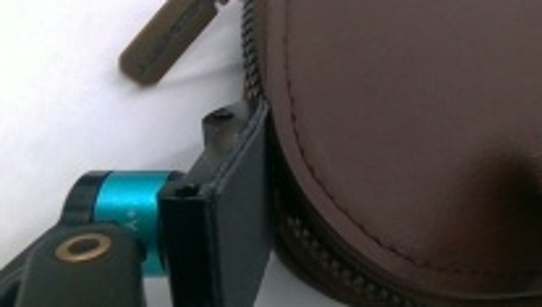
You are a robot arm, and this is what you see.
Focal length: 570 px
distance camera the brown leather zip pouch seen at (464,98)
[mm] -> Roughly 105 mm.
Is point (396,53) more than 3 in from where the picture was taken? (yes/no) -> yes
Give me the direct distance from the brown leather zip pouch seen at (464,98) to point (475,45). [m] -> Estimated: 0.017 m.
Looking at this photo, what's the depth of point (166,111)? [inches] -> Looks like 5.0 in.
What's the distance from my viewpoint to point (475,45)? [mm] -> That's 115 mm.
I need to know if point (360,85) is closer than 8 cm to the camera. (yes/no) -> no
